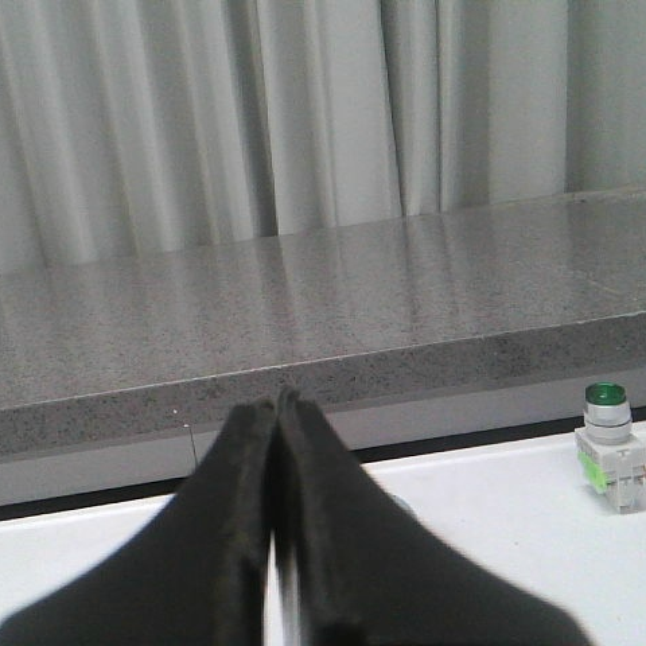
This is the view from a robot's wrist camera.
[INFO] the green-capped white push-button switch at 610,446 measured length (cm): 8.6
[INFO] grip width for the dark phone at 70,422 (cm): not in the image
